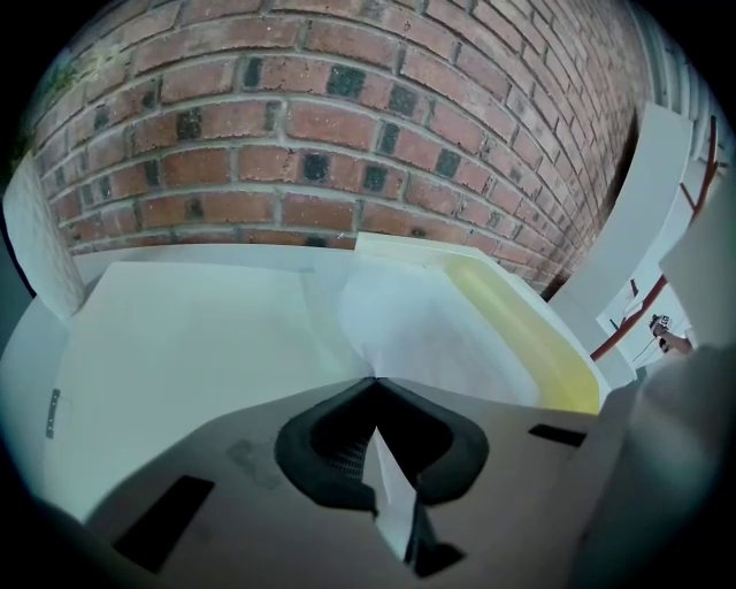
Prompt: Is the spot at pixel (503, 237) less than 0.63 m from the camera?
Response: yes

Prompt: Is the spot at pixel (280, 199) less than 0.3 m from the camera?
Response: yes

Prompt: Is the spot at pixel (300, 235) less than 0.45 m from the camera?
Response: yes

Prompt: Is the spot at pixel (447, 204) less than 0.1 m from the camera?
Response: no

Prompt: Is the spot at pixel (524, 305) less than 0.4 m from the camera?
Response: yes

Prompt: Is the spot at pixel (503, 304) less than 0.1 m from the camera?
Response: no

